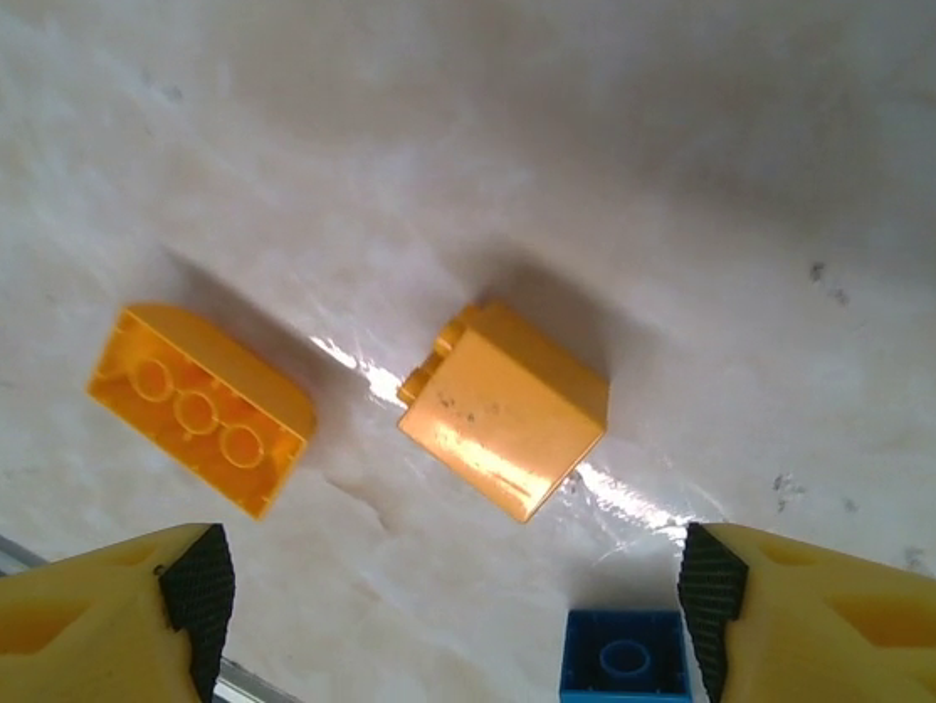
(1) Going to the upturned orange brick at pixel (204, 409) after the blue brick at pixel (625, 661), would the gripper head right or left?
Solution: left
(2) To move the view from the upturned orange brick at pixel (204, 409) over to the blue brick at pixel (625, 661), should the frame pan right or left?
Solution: right
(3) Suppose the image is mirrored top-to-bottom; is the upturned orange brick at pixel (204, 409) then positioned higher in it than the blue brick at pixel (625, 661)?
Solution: no
